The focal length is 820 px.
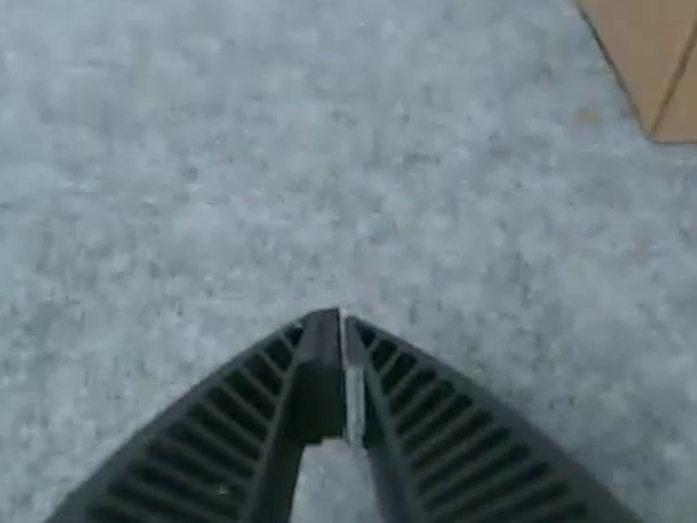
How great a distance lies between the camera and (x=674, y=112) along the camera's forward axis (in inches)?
10.42

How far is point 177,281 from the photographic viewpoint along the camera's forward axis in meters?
0.238

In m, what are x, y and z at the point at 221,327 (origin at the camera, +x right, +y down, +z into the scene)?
(-0.034, 0.018, 0.229)

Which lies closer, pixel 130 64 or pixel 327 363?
pixel 327 363

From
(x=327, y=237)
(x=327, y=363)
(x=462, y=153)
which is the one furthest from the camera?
(x=462, y=153)

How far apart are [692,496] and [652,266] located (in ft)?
0.229

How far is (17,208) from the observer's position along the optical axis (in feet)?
0.826

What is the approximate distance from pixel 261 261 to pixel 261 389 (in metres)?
0.136

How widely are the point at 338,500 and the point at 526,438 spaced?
0.118 m

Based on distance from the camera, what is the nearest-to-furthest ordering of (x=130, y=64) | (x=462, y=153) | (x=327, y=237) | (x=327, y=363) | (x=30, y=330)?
(x=327, y=363)
(x=30, y=330)
(x=327, y=237)
(x=462, y=153)
(x=130, y=64)

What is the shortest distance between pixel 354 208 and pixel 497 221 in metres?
0.045

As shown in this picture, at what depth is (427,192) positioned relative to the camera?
10.27 inches

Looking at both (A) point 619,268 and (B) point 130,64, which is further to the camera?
(B) point 130,64

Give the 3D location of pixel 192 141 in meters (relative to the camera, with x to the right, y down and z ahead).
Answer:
(-0.051, -0.040, 0.271)

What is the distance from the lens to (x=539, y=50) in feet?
1.004

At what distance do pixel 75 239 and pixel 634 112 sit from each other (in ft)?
0.628

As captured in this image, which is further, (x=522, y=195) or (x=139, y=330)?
(x=522, y=195)

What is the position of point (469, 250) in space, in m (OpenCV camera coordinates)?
(0.037, -0.003, 0.247)

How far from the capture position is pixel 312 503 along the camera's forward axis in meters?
0.202

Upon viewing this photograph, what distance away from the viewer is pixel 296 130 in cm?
27.6

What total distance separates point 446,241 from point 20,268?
12.2 cm

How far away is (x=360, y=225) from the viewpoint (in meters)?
0.252

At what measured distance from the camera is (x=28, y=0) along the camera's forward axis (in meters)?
0.312
